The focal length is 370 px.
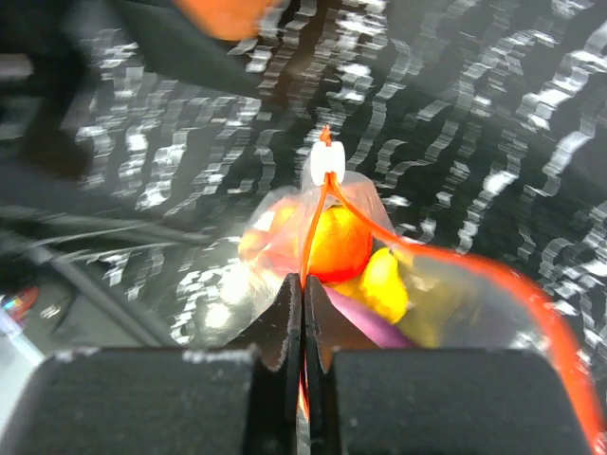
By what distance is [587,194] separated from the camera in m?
0.35

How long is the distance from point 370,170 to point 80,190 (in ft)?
1.02

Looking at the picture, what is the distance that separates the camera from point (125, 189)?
1.626 ft

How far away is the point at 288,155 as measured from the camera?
1.423ft

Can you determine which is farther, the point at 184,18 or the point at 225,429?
the point at 184,18

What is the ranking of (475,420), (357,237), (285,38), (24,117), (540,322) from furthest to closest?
1. (285,38)
2. (540,322)
3. (357,237)
4. (24,117)
5. (475,420)

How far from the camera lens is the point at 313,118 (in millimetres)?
427

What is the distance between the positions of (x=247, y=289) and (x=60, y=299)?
285 millimetres

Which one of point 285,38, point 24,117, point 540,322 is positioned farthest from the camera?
point 285,38

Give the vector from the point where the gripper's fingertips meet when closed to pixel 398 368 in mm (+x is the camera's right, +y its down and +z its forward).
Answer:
(10, -7, -115)

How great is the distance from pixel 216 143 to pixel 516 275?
36.7cm

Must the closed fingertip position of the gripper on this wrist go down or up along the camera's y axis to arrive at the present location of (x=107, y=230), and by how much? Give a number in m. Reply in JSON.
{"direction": "up", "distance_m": 0.020}

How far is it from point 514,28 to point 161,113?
41.7cm

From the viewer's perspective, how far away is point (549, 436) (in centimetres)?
2.9

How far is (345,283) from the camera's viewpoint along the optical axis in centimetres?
28.2

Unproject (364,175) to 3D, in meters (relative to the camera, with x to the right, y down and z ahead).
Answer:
(0.063, -0.061, 0.409)

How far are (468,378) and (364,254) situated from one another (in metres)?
0.25

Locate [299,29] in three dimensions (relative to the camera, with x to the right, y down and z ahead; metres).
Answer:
(-0.009, -0.237, 0.433)

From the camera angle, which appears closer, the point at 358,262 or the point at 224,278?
the point at 358,262

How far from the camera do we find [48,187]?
137 millimetres

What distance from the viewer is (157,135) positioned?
483 millimetres

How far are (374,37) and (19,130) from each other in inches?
14.35

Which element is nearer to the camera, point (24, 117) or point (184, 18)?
point (24, 117)

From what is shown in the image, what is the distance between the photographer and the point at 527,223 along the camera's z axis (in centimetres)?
36.6

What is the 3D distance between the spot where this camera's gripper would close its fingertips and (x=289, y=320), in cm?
5.6

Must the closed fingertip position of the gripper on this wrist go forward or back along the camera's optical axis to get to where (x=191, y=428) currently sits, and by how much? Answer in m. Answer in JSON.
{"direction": "back", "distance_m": 0.116}

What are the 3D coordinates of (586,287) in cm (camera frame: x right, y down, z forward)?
(26.7, 5.4, 35.1)
